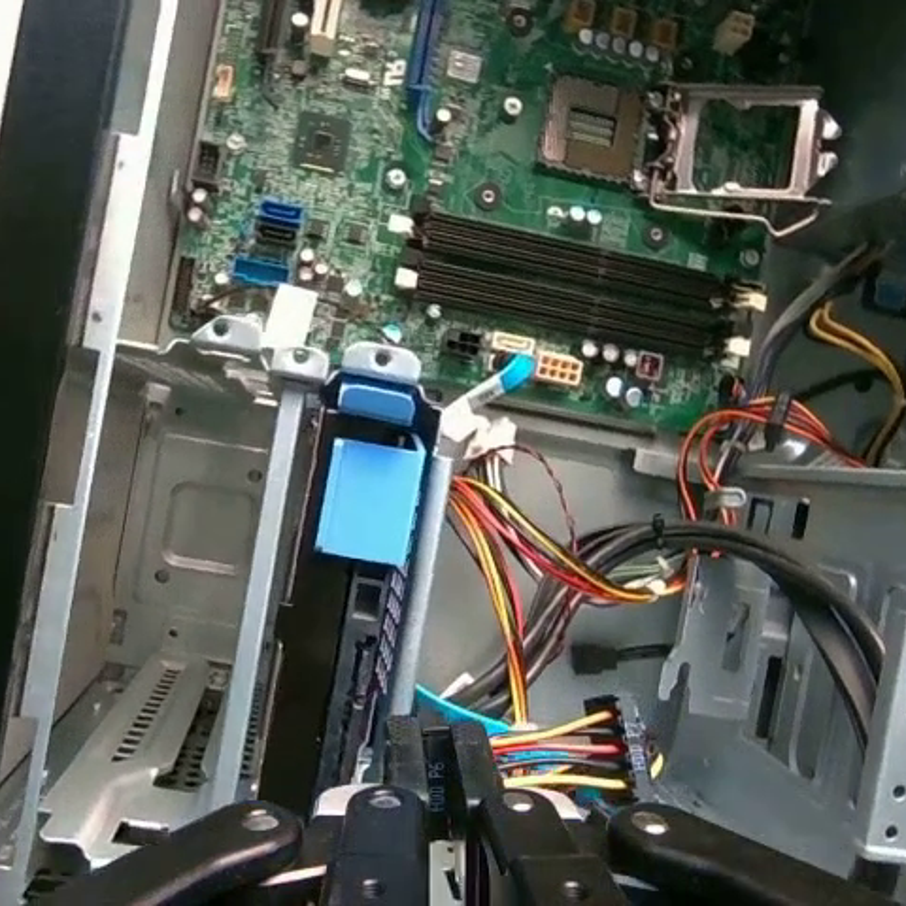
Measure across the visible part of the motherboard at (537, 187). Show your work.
True span ≈ 22.8 cm
Edge pixels: (205, 137), (753, 221)
Apparent span = sqrt((753 - 205)^2 + (221 - 137)^2) = 554 px
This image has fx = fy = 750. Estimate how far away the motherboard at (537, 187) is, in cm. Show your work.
Distance from the camera = focal length * true span / apparent span = 750 * 22.8 / 554 = 30.9 cm
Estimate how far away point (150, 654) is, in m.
0.312
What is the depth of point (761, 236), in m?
0.322
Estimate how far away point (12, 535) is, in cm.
14.4
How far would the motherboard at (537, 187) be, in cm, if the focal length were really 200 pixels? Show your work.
Distance from the camera = focal length * true span / apparent span = 200 * 22.8 / 554 = 8.2 cm
